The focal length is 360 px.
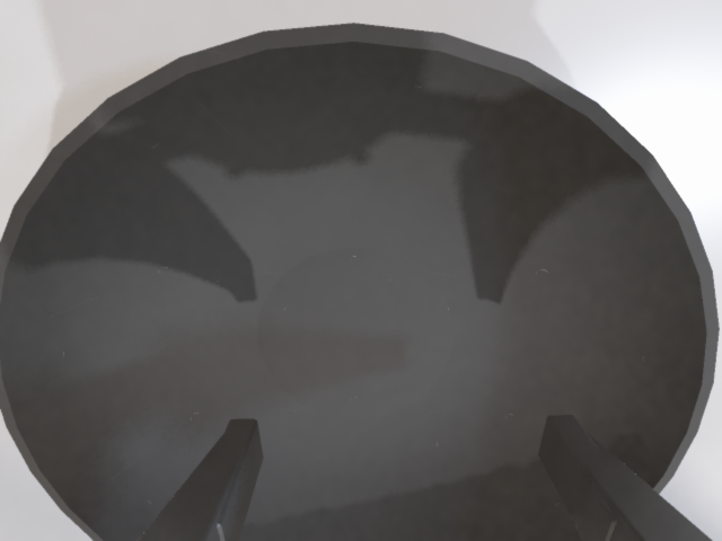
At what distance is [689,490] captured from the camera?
18.0 centimetres

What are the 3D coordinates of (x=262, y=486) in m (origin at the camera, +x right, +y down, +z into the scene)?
(-0.042, 0.093, 0.154)

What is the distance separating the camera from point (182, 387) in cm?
14.0

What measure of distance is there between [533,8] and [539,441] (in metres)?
0.150

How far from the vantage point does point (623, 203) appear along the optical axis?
0.293 ft

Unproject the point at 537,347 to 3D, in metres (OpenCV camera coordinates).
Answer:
(0.066, 0.029, 0.135)

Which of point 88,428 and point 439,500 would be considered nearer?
point 88,428

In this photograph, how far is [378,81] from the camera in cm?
8.3

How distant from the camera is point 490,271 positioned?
0.426 ft

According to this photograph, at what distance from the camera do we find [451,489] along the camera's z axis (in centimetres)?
15.3

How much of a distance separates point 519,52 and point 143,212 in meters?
0.124

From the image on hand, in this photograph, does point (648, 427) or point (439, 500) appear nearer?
point (648, 427)

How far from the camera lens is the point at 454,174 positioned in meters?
0.109

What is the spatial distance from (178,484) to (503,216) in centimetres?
15.6

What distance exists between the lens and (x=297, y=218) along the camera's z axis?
0.125 metres

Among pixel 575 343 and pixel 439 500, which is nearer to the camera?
pixel 575 343

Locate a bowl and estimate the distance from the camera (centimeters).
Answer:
(350,291), 13.7 centimeters

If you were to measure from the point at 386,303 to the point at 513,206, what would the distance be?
5.7 cm
